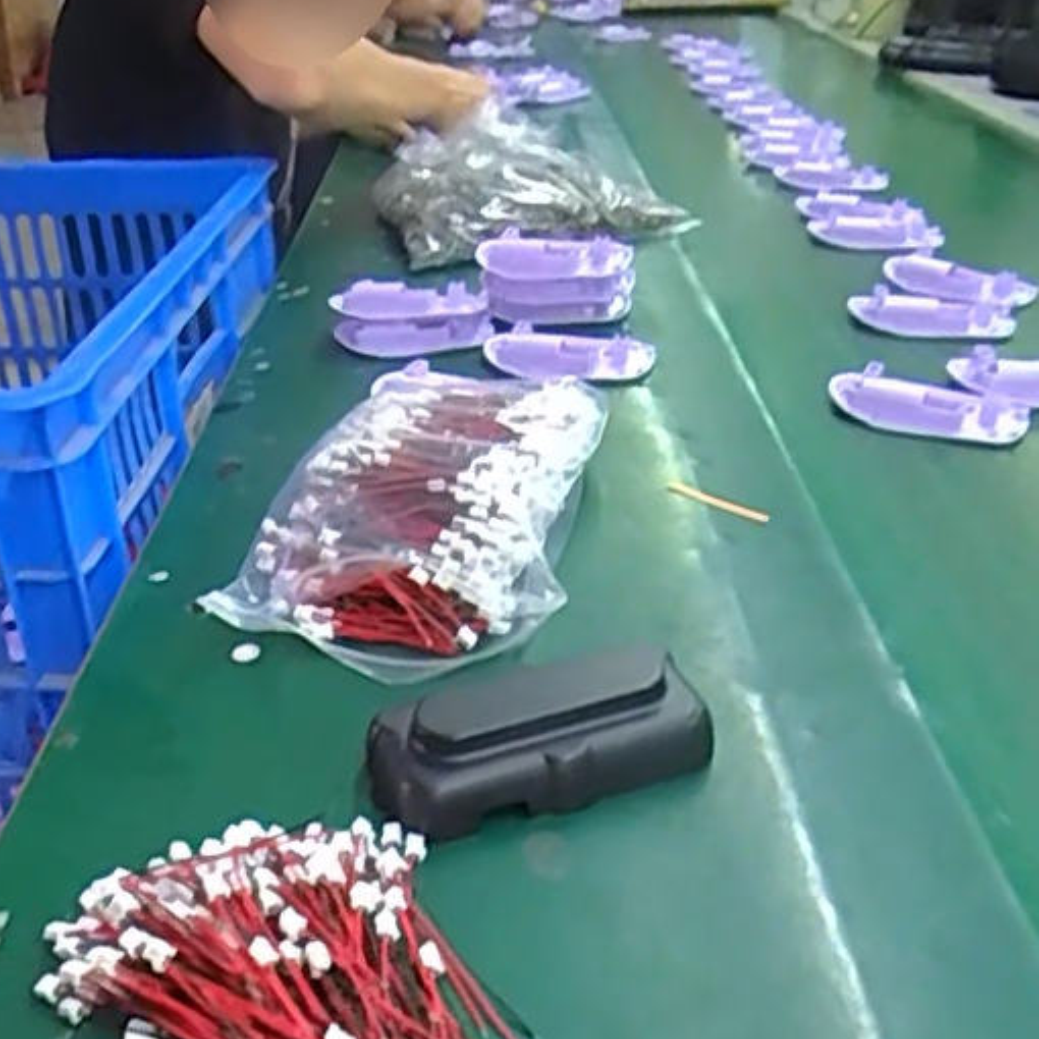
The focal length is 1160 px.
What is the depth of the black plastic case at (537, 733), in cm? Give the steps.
Edge pixels: (366, 782), (706, 704)
Real span ≈ 11.2 cm
Span in pixels = √((706 - 366)² + (782 - 704)²) = 349 px
Distance = focal length × real span / span in pixels = 1160 × 11.2 / 349 = 37.2 cm
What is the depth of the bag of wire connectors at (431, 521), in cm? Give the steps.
Edge pixels: (197, 601), (565, 601)
Real span ≈ 16.0 cm
Span in pixels = 565 - 197 = 368 px
Distance = focal length × real span / span in pixels = 1160 × 16.0 / 368 = 50.4 cm
